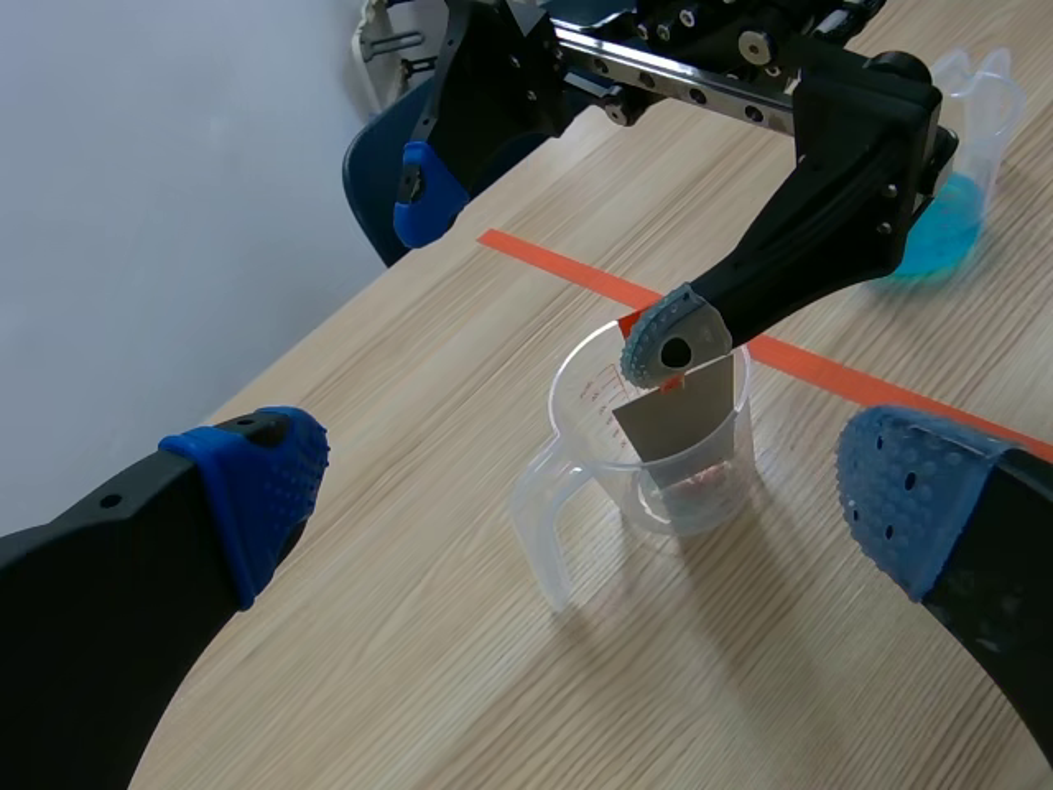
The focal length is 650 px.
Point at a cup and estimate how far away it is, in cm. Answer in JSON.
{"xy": [688, 492], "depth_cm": 29.8}
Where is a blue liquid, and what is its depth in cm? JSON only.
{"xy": [945, 234], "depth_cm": 35.4}
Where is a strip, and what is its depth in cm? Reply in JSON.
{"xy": [853, 385], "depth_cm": 35.0}
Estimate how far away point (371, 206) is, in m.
0.67
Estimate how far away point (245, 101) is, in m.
1.35
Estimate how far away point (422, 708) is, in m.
0.33
